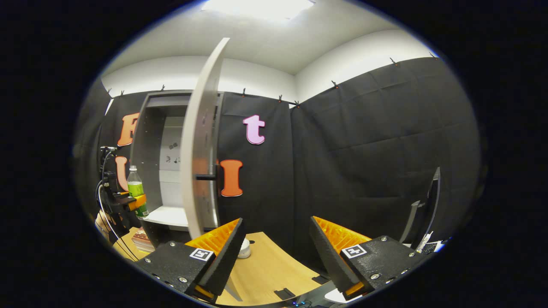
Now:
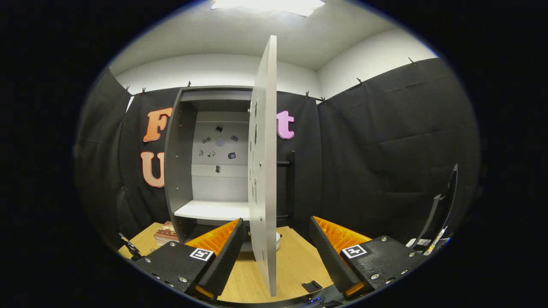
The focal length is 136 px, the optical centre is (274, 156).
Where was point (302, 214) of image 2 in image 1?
[274, 220]
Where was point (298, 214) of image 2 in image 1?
[269, 221]
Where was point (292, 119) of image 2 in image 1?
[262, 123]
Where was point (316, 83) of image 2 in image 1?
[292, 86]
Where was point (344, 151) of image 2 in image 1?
[316, 156]
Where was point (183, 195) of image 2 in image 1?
[151, 201]
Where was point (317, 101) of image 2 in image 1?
[291, 105]
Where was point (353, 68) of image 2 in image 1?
[331, 71]
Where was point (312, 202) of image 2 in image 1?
[284, 209]
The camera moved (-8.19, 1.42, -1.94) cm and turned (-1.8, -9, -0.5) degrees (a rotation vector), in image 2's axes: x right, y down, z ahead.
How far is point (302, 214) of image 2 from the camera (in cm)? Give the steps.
Same point in image 1: (274, 220)
Lens distortion: too large to triangulate
Estimated depth ≈ 115.7 cm
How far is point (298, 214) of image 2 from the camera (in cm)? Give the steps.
Same point in image 1: (269, 221)
Lens distortion: too large to triangulate
Estimated depth ≈ 114.7 cm
